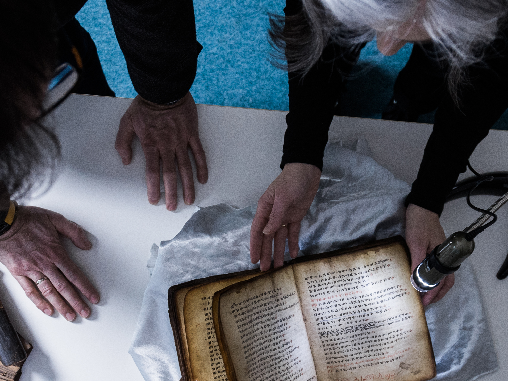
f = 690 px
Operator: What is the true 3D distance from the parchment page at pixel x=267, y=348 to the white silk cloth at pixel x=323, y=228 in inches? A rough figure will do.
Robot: 7 inches
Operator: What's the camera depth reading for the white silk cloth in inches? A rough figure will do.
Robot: 37 inches
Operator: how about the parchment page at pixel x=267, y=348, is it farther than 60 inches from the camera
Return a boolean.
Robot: False
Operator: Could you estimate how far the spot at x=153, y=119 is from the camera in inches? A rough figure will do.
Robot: 37 inches
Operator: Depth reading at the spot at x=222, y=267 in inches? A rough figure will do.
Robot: 36 inches
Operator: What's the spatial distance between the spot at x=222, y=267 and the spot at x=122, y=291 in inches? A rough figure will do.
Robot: 5 inches
